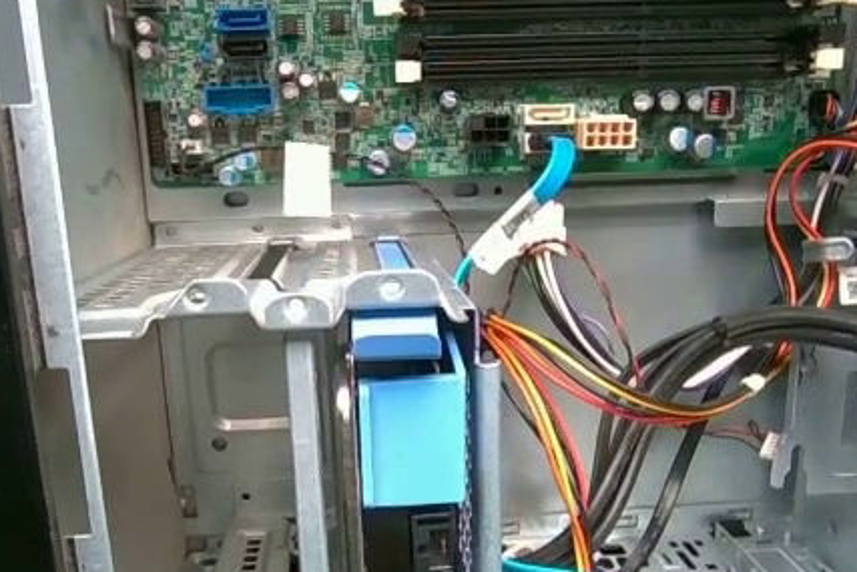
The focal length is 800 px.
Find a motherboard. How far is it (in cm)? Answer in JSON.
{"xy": [424, 17], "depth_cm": 26.8}
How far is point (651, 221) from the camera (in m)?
0.312
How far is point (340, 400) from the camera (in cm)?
16.9
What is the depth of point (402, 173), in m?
0.287
